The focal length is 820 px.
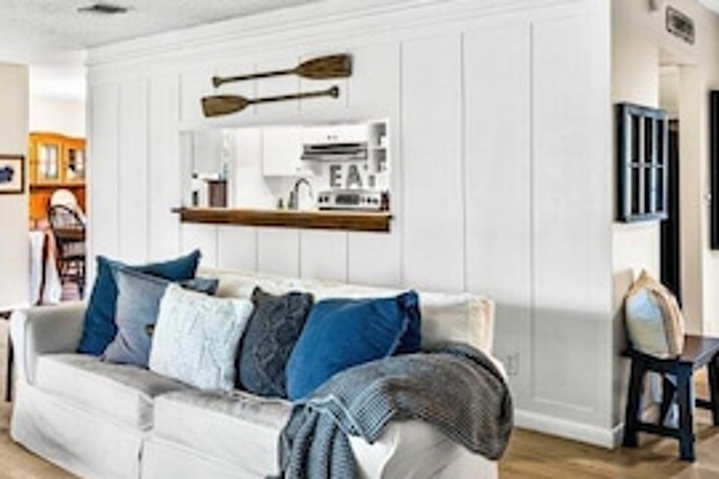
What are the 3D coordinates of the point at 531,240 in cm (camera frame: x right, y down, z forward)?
(83, -1, 443)

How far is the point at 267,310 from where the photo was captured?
11.0 ft

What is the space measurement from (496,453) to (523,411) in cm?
152

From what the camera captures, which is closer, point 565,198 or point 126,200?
point 565,198

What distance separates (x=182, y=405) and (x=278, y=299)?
2.00 feet

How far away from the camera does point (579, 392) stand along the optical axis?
14.3ft

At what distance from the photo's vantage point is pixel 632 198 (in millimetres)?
4289

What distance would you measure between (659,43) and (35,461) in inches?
154

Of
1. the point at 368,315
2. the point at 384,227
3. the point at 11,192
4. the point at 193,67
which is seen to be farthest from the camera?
the point at 11,192

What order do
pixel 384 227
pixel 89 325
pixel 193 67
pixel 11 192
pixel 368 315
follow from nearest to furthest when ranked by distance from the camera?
pixel 368 315
pixel 89 325
pixel 384 227
pixel 193 67
pixel 11 192

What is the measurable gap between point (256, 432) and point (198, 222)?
3.10 metres

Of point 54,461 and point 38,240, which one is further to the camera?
point 38,240

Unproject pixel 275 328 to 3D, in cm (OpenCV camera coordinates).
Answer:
(-35, 35, 328)

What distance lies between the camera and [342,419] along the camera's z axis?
2.58 meters

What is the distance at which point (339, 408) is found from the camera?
2.60 metres

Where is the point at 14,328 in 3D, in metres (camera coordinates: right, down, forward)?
(-1.67, 0.44, 3.79)

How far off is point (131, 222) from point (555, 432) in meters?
3.38

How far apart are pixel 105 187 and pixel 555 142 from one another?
3.57 meters

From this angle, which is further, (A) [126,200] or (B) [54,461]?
(A) [126,200]

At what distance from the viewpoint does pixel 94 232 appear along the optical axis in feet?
21.0

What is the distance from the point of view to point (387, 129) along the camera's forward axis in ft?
16.1

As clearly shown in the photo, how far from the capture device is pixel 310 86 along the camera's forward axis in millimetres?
5210

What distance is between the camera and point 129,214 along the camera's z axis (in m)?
6.18
